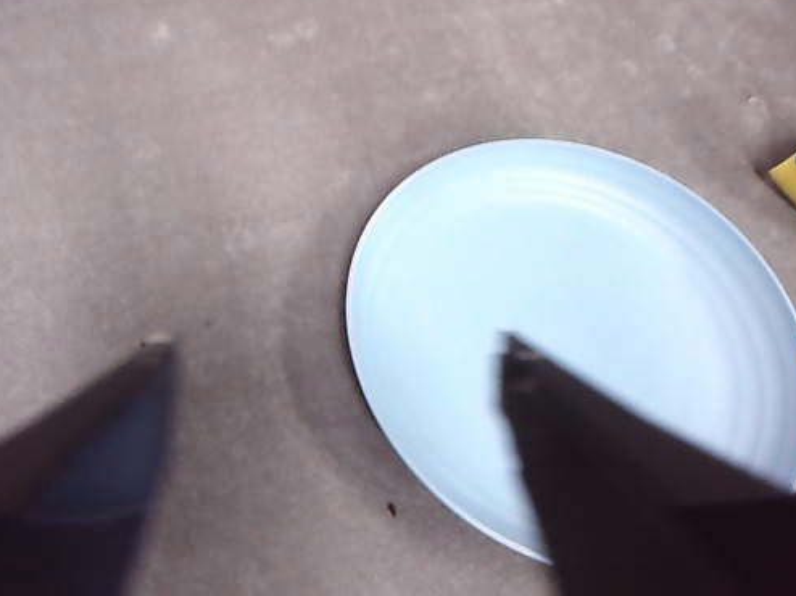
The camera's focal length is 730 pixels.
If we only count the gripper's forward direction, how far is the plate @ (x=567, y=245) from the fingertips? [millimetres] Digits only. Answer: 222
The plate @ (x=567, y=245) is to the right of the end effector, true? Return a boolean. Answer: True
